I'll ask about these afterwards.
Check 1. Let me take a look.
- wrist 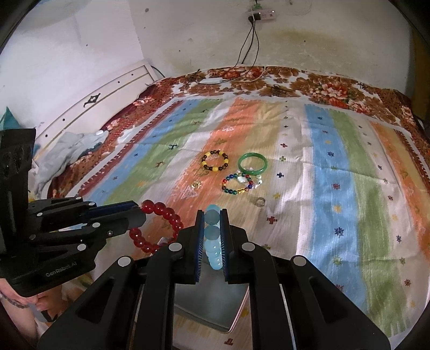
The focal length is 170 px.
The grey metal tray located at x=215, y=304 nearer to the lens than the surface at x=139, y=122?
Yes.

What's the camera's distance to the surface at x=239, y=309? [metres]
Approximately 0.184 m.

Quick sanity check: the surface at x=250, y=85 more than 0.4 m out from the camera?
Yes.

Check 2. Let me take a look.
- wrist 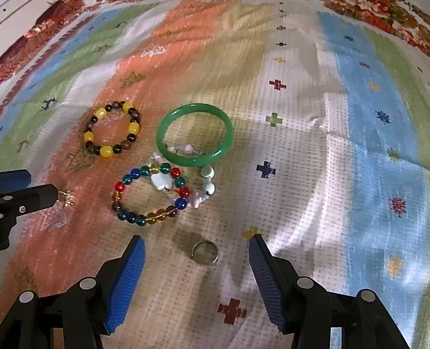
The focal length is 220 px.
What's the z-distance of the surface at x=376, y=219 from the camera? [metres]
Approximately 0.159 m.

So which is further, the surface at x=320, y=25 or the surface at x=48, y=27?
The surface at x=48, y=27.

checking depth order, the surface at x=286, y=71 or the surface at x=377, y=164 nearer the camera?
The surface at x=377, y=164.

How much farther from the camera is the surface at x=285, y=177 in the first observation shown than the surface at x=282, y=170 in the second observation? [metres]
0.165 m.

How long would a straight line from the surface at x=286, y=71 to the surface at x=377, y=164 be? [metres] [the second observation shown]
Approximately 0.153 m.

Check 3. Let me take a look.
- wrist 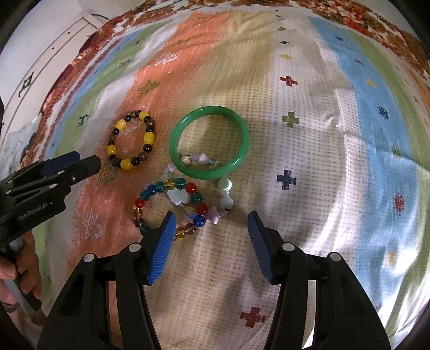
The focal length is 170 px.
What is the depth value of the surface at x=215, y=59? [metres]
Approximately 0.192 m.

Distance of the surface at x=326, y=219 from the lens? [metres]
Approximately 0.104 m.

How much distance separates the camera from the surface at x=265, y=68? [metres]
Approximately 0.163 m.

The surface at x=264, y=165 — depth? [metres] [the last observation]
Approximately 0.129 m.

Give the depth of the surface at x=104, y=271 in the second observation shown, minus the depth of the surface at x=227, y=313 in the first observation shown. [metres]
-0.104 m.

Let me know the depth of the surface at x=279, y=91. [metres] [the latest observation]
Approximately 0.146 m.

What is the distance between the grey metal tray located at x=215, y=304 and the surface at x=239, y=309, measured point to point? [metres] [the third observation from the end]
Approximately 0.038 m.

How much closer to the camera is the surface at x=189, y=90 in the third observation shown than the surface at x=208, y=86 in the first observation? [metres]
0.719 m.

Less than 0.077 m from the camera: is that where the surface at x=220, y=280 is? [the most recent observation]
No.

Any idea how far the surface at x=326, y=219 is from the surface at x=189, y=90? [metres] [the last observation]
Approximately 0.194 m.

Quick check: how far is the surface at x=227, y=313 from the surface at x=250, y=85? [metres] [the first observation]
Approximately 0.954 m.

